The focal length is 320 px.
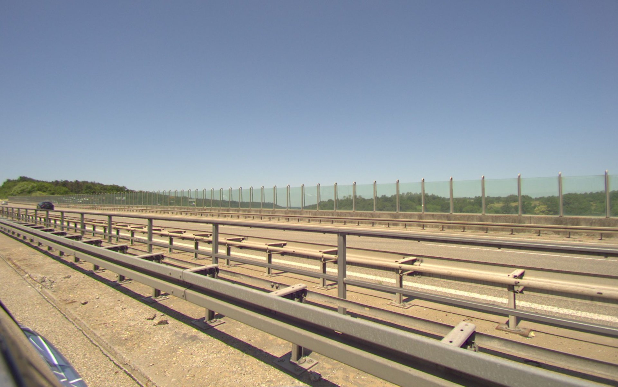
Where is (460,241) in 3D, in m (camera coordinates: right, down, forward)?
(7.36, 2.25, 15.16)

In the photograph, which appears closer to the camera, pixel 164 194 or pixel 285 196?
pixel 285 196

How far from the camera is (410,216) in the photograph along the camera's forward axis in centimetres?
2403

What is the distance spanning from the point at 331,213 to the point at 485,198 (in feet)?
40.7

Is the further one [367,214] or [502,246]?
[367,214]

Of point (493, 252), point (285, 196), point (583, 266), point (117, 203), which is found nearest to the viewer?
point (583, 266)

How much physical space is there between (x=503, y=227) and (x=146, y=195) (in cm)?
5320

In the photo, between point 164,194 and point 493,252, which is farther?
point 164,194

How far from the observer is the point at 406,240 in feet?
50.4

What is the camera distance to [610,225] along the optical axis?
16.9 metres

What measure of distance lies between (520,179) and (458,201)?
12.6 feet

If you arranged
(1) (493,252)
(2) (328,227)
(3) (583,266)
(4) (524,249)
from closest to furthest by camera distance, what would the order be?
1. (3) (583,266)
2. (1) (493,252)
3. (4) (524,249)
4. (2) (328,227)

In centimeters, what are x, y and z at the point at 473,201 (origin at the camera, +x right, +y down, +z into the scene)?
(1121, 55, 2131)

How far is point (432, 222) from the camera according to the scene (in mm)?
21892

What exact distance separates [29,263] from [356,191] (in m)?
23.2

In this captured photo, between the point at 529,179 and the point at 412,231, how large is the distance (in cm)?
757

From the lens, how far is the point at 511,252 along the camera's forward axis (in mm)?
11312

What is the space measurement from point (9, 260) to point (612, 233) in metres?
24.1

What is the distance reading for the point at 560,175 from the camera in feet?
59.9

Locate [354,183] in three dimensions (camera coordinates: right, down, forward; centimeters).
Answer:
(428, -73, 2751)

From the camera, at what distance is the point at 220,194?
40675 mm

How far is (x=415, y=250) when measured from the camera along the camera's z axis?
11.1 meters

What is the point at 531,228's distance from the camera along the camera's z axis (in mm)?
18242
